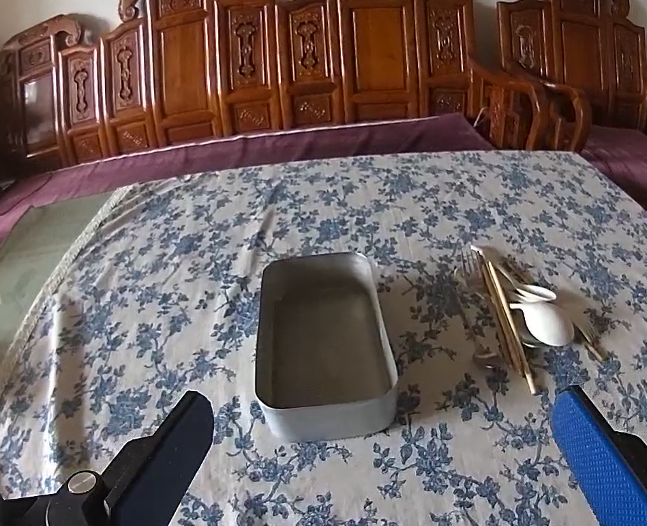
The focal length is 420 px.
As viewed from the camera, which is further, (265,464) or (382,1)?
(382,1)

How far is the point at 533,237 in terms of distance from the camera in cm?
57.2

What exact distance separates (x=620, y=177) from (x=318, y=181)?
0.838 metres

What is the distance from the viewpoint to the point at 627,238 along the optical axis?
550 mm

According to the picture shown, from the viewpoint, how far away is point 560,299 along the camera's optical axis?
0.460 metres

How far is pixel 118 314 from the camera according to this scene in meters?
0.521

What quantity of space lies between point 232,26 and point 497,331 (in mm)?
1385

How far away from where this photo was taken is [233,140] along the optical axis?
1380 millimetres

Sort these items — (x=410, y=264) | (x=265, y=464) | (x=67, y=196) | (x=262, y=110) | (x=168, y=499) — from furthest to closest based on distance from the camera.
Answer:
(x=262, y=110)
(x=67, y=196)
(x=410, y=264)
(x=265, y=464)
(x=168, y=499)

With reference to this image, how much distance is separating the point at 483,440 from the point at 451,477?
48 mm

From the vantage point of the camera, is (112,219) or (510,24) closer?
(112,219)

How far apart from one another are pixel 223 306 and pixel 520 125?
911mm

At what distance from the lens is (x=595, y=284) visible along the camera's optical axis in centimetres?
47.1

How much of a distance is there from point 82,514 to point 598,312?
0.532 m

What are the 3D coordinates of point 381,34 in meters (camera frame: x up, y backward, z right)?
(0.806, -1.314, 0.180)

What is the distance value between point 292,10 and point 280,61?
19.8 cm

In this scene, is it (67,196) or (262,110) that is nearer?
(67,196)

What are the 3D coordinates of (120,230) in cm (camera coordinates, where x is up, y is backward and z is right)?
(6.2, -71.7, -38.1)

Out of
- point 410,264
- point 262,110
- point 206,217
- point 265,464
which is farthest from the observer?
point 262,110

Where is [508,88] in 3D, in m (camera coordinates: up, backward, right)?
(0.501, -1.028, 0.506)

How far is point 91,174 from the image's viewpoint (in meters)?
1.337

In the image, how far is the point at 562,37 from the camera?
1.257 metres

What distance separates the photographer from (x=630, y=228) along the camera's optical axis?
22.45 inches
